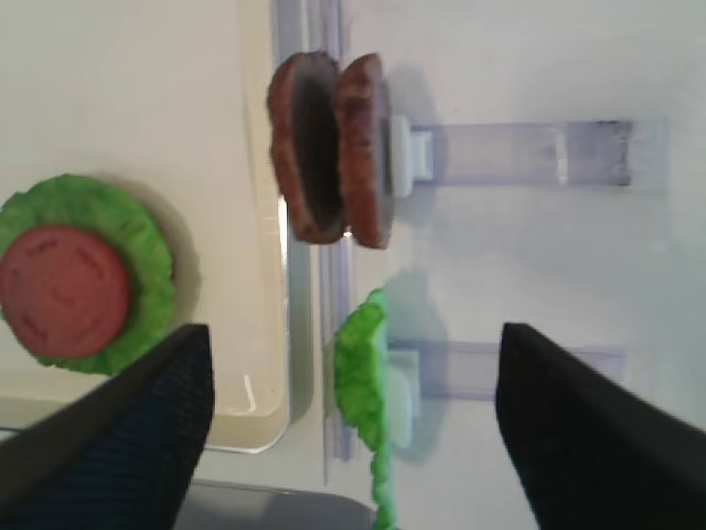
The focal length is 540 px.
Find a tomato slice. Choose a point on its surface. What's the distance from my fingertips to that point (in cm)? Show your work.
Where the fingertips would meet: at (354, 358), depth: about 12.2 cm
Tomato slice: at (64, 282), depth: about 31.0 cm
Ahead = object depth - fingertip depth = 31.0 - 12.2 = 18.8 cm
Right of the fingertips: about -16.6 cm
Down from the fingertips: about -0.6 cm
Total distance = sqrt(ahead^2 + right^2 + down^2) = sqrt(18.8^2 + (-16.6)^2 + (-0.6)^2) = 25.1 cm
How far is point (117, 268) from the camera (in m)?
0.304
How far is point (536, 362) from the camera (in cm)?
9.9
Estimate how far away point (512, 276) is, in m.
0.302
